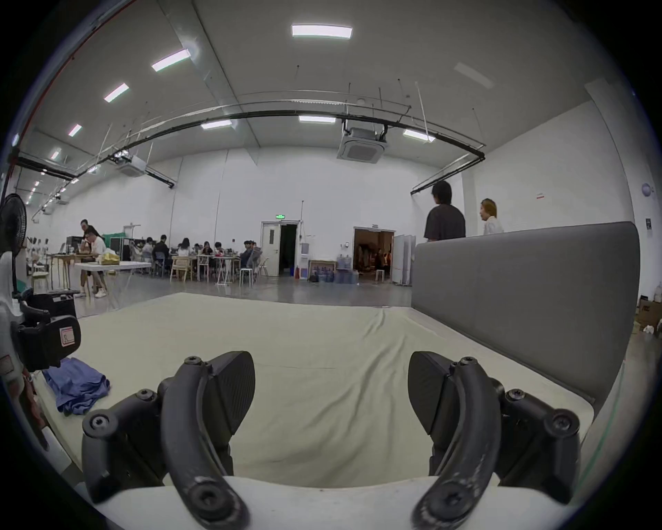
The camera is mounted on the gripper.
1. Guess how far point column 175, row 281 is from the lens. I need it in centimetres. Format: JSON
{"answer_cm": 441}
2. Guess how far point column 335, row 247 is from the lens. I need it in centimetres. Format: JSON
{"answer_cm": 729}
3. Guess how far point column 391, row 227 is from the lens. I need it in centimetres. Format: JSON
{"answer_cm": 747}
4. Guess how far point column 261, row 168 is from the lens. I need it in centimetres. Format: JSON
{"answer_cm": 688}
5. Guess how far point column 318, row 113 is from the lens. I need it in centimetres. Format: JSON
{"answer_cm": 322}
